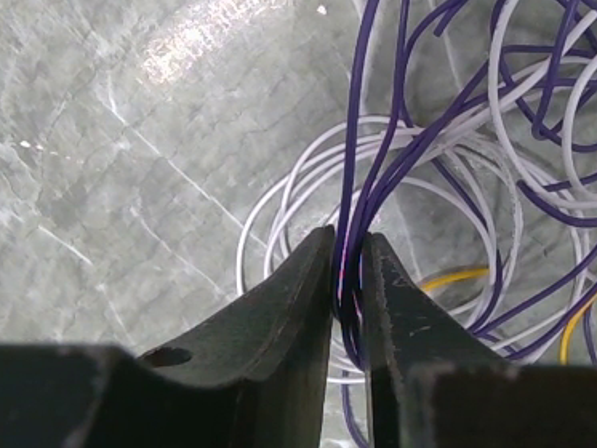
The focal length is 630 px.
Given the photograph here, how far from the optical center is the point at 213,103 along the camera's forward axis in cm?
18.9

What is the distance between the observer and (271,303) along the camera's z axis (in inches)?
3.93

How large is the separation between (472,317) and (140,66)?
0.431 ft

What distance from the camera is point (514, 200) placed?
187mm

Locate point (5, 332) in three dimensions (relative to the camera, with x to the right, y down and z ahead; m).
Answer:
(-0.101, 0.037, 0.233)

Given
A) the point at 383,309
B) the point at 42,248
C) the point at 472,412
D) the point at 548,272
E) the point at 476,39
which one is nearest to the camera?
the point at 472,412

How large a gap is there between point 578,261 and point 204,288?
12.2 centimetres

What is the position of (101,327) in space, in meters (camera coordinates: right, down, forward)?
(-0.067, 0.035, 0.227)

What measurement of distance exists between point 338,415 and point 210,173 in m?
0.098

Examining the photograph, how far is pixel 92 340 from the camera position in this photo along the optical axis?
0.230 m

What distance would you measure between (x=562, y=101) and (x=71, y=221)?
0.158 m

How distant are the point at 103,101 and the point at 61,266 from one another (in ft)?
0.197

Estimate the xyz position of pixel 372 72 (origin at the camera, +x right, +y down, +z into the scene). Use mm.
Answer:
(21, -44, 178)

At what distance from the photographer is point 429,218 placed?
19.4cm

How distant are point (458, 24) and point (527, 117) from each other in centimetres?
3.4

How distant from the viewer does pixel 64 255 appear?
217mm

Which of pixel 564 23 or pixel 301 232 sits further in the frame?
pixel 301 232

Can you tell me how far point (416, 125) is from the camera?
0.601ft

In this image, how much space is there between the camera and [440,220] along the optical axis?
7.62 inches

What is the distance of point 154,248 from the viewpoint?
212mm

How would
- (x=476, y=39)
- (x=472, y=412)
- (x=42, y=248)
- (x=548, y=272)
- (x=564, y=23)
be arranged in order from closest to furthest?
(x=472, y=412) → (x=564, y=23) → (x=476, y=39) → (x=548, y=272) → (x=42, y=248)

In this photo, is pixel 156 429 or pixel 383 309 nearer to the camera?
pixel 156 429

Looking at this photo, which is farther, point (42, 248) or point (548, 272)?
point (42, 248)
